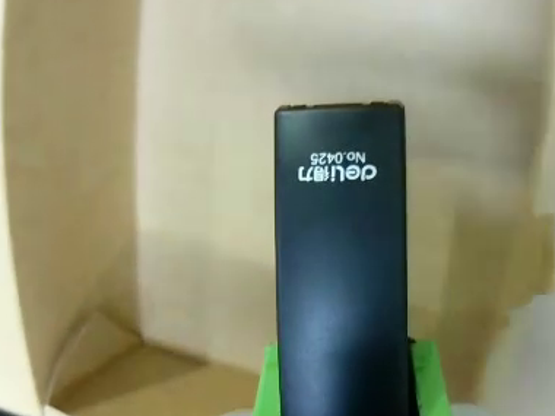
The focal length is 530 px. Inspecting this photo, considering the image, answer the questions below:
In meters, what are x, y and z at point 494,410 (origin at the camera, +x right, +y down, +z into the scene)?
(0.101, 0.095, 0.223)

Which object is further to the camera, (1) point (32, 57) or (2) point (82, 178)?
(2) point (82, 178)

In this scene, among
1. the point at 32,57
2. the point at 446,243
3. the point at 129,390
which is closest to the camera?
the point at 32,57

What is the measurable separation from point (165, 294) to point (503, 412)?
18.1cm

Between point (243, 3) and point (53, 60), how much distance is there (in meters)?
0.084

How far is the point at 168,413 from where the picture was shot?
0.224 metres

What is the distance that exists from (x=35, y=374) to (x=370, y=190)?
0.594 feet

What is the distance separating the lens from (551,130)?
0.400 ft

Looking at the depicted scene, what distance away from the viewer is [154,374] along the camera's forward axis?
0.256 metres

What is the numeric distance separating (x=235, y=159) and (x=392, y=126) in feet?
0.471

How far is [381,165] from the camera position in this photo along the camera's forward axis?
104 mm

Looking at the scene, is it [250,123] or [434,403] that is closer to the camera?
[434,403]

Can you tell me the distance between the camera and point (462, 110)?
0.653 feet

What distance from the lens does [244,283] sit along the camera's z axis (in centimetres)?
25.6

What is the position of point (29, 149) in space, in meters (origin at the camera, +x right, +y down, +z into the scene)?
(-0.099, -0.025, 0.198)

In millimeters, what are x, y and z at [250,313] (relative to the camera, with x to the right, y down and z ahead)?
(-14, 52, 259)

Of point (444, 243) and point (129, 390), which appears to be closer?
point (444, 243)

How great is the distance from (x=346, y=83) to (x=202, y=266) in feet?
0.374

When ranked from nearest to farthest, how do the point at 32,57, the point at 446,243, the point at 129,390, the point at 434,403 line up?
the point at 434,403 < the point at 32,57 < the point at 446,243 < the point at 129,390

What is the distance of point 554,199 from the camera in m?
0.126

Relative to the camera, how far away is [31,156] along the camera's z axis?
199mm

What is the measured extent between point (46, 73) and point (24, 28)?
2.2 centimetres

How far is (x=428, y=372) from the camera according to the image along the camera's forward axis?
120 mm
